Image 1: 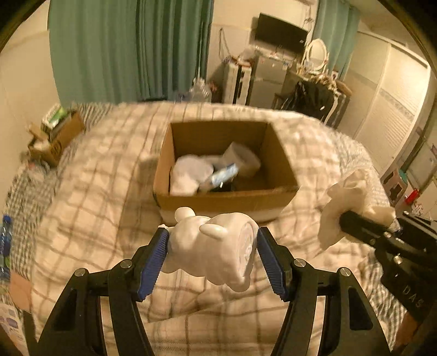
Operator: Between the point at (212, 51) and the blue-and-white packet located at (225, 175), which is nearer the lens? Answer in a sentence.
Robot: The blue-and-white packet located at (225, 175) is nearer.
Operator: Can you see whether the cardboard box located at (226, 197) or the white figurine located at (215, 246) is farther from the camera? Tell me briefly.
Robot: Probably the cardboard box.
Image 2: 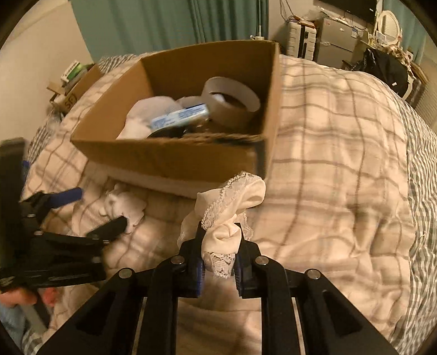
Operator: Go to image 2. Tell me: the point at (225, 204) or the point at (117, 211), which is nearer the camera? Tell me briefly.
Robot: Looks like the point at (225, 204).
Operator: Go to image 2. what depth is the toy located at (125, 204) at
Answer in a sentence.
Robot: It's about 0.187 m away.
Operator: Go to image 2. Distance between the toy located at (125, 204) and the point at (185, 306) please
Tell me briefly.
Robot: Close to 0.136 m.
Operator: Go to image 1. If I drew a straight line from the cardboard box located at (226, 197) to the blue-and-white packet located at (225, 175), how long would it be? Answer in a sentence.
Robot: My estimate is 0.093 m.
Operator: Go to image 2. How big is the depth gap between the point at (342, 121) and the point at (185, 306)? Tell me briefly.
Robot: 0.088 m.
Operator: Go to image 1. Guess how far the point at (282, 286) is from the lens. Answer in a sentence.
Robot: It's 0.063 m away.
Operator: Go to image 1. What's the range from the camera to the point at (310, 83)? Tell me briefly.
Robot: Maybe 1.083 m.
